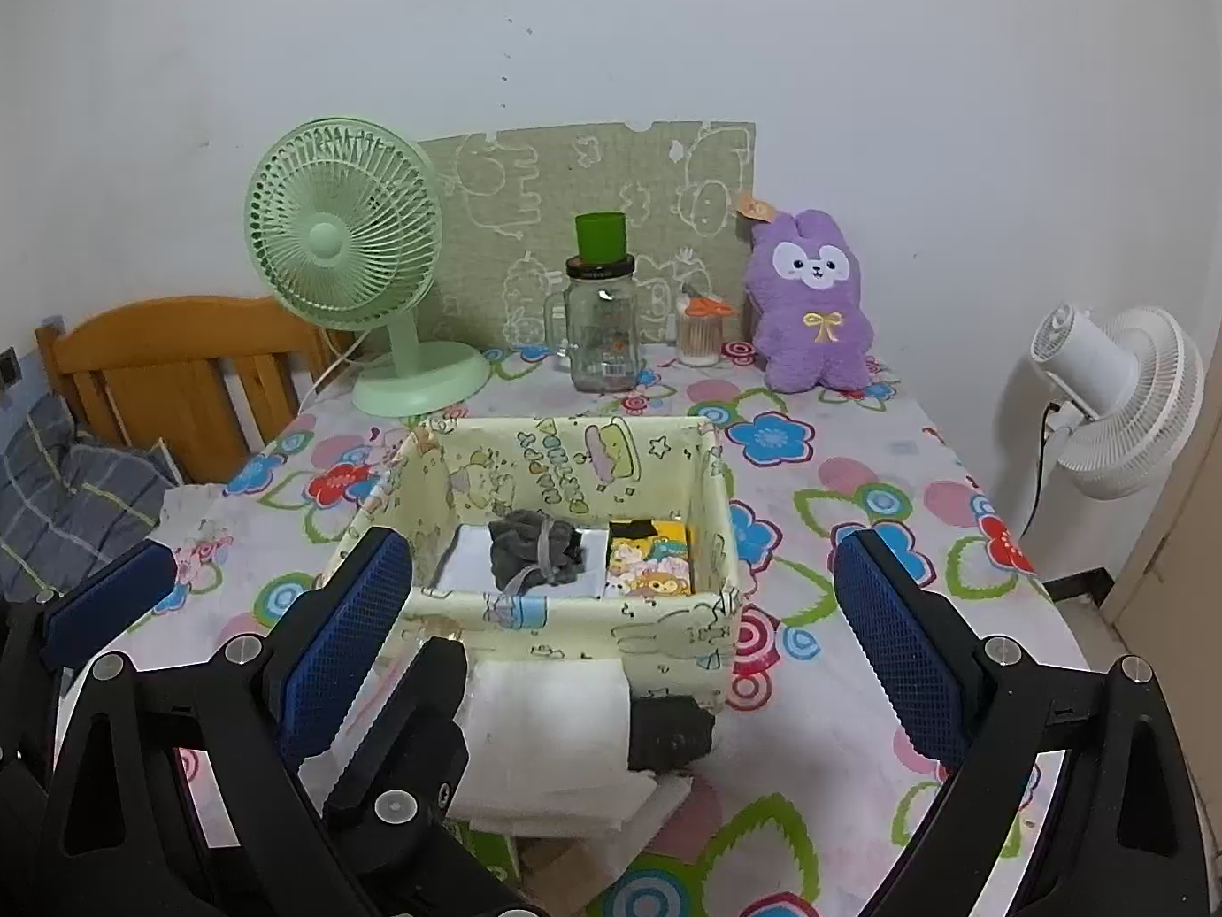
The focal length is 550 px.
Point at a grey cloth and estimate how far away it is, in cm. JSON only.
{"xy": [534, 549], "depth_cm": 32.3}
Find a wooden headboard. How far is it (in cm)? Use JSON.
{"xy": [165, 365], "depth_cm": 72.1}
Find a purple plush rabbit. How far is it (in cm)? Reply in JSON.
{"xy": [804, 273], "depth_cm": 56.4}
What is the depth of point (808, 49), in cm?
53.7
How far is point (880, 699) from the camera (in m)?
0.240
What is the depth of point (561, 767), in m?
0.161
